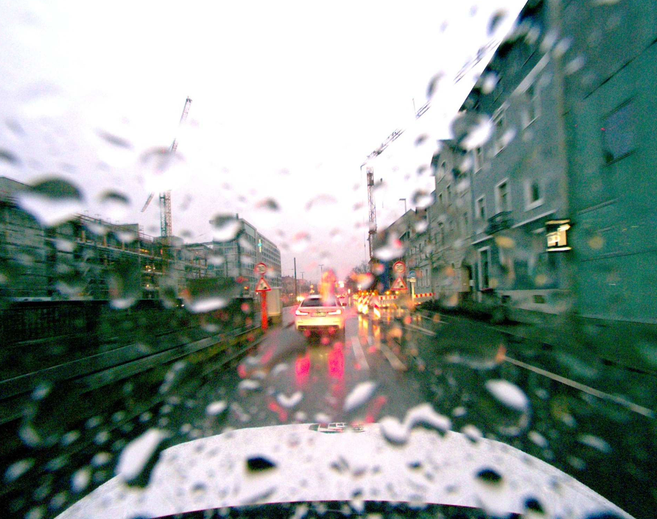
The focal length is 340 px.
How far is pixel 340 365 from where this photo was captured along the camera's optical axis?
426 inches

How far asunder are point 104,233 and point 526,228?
7256 cm

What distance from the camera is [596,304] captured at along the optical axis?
45.3 feet

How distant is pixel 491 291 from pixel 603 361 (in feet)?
51.7

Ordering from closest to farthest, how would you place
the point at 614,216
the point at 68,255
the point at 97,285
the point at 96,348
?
the point at 96,348
the point at 614,216
the point at 68,255
the point at 97,285

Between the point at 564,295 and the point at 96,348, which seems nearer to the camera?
the point at 96,348

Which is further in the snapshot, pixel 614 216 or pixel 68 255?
pixel 68 255

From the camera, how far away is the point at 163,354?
5.66 metres

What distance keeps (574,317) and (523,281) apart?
4202 mm

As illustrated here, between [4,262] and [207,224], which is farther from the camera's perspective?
[4,262]

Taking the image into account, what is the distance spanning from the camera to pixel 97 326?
13.9 ft

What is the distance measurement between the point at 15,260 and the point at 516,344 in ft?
200

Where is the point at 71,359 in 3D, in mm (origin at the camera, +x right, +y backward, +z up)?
(-2967, -3827, -1144)

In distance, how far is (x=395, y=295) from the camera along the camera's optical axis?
2954 cm

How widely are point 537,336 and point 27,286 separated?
63.5m

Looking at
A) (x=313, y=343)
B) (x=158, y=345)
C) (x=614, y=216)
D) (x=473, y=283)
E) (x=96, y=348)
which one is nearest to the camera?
(x=96, y=348)

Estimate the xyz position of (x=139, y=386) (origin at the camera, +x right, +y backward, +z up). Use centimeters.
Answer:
(-267, -463, -177)

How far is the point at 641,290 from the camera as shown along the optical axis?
11.7m

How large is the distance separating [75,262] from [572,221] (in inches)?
2737

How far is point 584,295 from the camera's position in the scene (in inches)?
571

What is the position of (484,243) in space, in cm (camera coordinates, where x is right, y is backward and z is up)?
(1121, -2449, 108)

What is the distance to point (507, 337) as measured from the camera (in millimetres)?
11334

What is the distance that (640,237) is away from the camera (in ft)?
38.8
